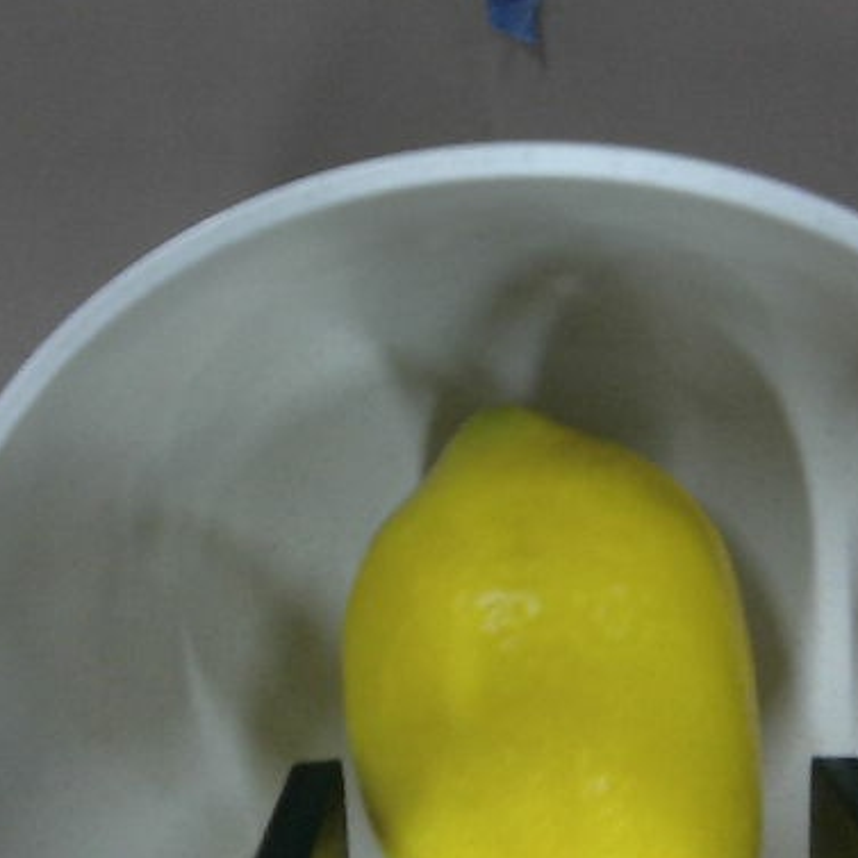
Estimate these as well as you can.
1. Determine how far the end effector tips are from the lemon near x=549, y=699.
Around 34 mm to the lemon near x=549, y=699.
